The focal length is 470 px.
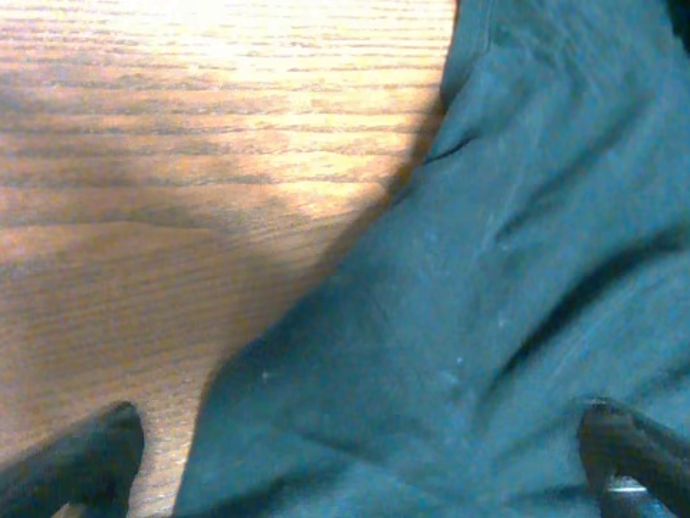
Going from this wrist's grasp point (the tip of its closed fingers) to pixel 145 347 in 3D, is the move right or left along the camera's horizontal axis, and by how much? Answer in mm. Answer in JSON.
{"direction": "left", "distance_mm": 76}

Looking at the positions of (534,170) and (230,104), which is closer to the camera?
(230,104)

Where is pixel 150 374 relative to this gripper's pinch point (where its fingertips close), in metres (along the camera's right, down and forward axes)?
(-0.074, 0.008, 0.077)

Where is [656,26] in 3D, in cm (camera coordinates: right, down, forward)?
(23.7, -17.7, 34.3)

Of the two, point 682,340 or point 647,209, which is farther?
point 647,209

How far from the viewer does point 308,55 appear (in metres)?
0.241

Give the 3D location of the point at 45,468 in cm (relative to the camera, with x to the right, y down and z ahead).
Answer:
(-4.2, 2.9, 6.6)

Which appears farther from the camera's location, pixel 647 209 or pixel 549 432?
pixel 647 209

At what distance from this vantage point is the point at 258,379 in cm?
18.4

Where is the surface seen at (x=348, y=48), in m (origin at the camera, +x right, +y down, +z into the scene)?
(0.002, -0.113, 0.250)

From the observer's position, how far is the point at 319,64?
0.241m

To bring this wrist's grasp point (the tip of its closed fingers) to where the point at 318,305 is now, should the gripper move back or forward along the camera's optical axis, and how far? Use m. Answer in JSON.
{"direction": "forward", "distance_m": 0.105}

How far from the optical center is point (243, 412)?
17.8 cm

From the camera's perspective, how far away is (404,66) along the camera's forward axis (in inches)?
10.18

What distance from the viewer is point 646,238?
27.3 centimetres

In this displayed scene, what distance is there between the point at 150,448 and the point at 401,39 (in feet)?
0.780

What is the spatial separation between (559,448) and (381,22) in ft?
0.793

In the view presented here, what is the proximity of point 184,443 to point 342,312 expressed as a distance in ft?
0.258

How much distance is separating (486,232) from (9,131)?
21.4 centimetres

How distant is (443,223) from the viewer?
0.764ft

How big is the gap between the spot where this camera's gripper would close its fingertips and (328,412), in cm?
9.7

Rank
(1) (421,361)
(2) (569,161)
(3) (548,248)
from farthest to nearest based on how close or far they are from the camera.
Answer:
(2) (569,161), (3) (548,248), (1) (421,361)

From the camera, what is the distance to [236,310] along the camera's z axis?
19.0 centimetres

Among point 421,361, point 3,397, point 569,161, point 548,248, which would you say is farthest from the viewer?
point 569,161

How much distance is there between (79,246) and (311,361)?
9.9 cm

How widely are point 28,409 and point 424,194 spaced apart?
0.607 feet

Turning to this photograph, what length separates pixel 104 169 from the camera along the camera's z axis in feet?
0.627
